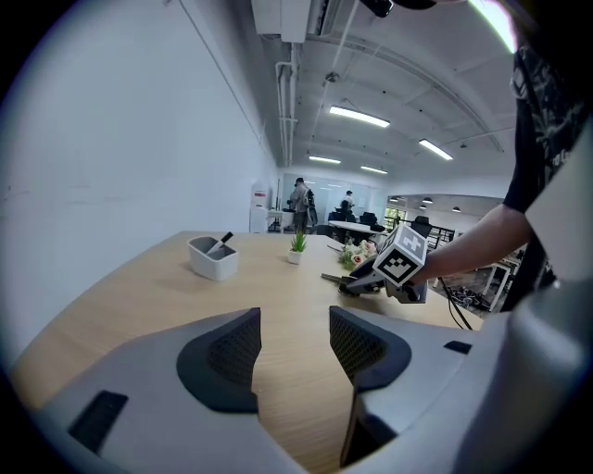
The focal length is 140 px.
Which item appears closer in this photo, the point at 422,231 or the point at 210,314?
the point at 210,314

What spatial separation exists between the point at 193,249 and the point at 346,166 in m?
5.95

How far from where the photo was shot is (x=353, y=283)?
31.4 centimetres

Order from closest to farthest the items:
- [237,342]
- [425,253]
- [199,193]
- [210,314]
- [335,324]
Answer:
[237,342] → [335,324] → [425,253] → [210,314] → [199,193]

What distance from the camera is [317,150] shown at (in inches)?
193.06

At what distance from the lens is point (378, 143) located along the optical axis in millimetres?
3881

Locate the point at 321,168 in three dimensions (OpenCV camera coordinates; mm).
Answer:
(1024, -2763, 5085)

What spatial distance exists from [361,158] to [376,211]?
7.273ft

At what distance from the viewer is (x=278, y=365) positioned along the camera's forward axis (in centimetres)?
15.2

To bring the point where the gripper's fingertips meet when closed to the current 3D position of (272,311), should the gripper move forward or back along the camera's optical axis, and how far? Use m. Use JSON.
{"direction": "forward", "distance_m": 0.149}

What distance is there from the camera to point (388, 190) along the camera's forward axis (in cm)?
486.6

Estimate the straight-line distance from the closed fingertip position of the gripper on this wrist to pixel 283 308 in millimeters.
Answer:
189

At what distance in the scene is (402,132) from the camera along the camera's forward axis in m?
2.94

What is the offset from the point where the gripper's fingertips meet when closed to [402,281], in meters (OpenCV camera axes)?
(0.183, 0.025, 0.098)

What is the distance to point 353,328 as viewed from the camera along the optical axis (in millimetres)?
79

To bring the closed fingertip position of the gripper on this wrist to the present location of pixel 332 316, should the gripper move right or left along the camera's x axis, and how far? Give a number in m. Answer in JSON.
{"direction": "right", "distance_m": 0.022}

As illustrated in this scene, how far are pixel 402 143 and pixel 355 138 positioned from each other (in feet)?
5.30

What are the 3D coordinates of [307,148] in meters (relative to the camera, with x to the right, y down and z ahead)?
(0.450, -3.575, 4.981)

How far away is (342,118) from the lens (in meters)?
3.17

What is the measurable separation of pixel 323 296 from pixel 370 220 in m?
3.95

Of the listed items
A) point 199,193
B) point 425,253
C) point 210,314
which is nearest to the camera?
point 425,253

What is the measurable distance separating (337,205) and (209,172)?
463.6 centimetres

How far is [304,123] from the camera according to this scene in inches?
145.37

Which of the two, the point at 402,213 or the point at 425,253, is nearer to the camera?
the point at 425,253

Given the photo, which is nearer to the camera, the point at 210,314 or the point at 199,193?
the point at 210,314

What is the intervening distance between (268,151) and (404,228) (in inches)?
161.20

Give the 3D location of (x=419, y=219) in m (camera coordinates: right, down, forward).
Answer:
(2.925, -0.439, 2.666)
